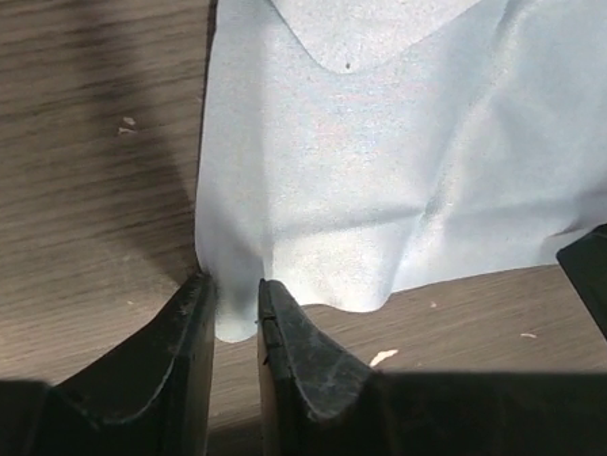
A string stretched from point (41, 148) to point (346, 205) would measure 7 cm.
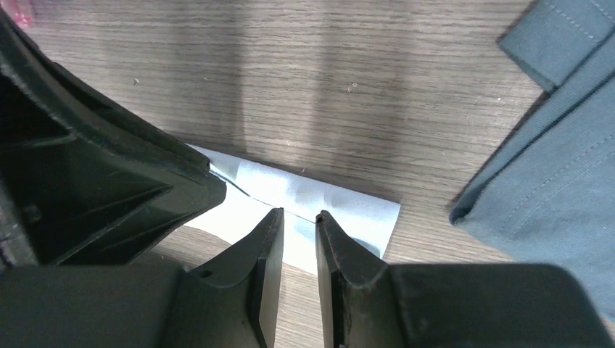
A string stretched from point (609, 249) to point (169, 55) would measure 21 cm.
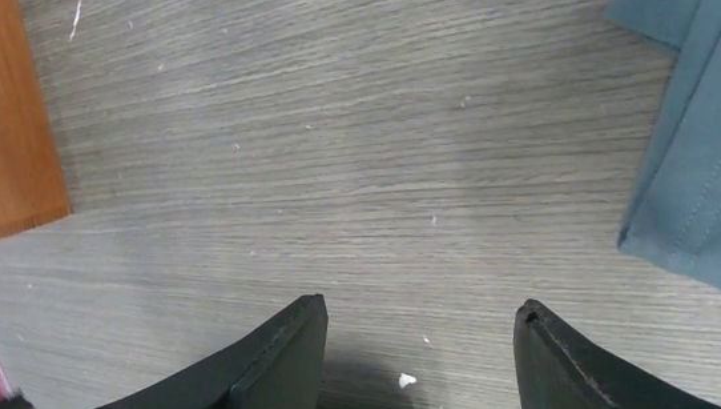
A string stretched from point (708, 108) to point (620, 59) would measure 3 cm.
